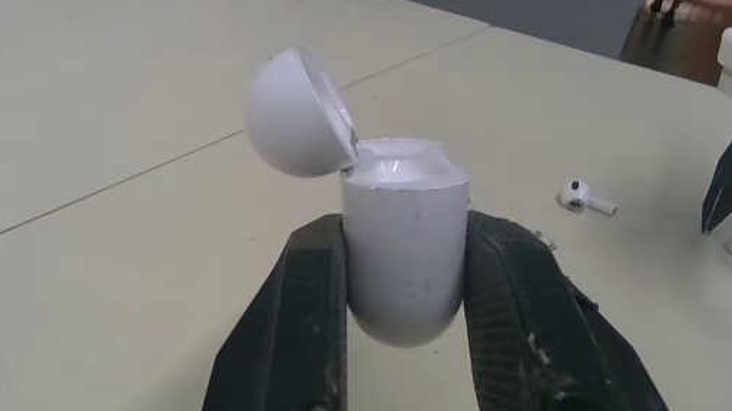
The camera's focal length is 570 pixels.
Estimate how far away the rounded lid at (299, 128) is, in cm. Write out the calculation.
Physical span ≈ 1.9 cm
Opposite edges: (267, 62), (323, 175)
Span in pixels = √((323 − 267)² + (175 − 62)²) = 126 px
Distance from the camera = focal length × physical span ÷ span in pixels = 570 × 1.9 ÷ 126 = 8.6 cm
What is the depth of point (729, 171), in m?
0.286
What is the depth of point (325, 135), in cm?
8.3
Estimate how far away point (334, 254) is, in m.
0.079
